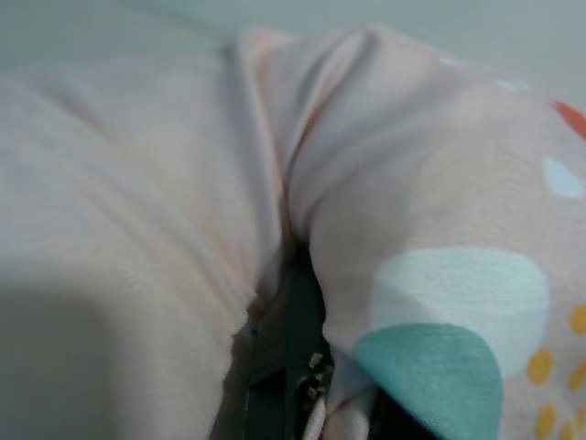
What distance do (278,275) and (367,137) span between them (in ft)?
0.12

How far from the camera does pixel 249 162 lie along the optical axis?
0.314 ft

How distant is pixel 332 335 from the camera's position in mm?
64

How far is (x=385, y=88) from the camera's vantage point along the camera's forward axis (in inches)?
3.79

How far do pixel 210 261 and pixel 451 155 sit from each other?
0.05m

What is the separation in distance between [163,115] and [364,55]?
2.22 inches

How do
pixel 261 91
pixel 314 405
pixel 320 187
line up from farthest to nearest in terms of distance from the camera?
pixel 261 91 > pixel 320 187 > pixel 314 405

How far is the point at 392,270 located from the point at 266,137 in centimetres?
5.3

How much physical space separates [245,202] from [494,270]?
5.5cm

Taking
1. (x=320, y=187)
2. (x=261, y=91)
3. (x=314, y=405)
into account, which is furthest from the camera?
(x=261, y=91)

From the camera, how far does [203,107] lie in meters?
0.10

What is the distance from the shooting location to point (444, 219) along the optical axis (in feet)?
0.21

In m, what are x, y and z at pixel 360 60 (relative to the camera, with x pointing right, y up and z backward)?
(0.019, 0.042, -0.102)

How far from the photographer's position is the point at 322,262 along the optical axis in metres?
0.07

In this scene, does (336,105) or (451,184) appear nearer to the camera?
(451,184)

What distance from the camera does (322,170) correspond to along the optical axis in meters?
0.09

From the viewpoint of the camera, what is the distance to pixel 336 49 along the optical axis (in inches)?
4.10

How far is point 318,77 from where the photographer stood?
0.10 meters

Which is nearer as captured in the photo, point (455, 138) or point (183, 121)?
point (455, 138)

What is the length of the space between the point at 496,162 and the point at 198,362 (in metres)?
0.07

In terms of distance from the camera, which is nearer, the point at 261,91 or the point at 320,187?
the point at 320,187

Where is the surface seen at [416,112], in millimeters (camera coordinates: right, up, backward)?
(29, 24, -86)

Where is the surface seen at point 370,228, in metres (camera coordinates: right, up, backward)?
(0.014, -0.002, -0.065)
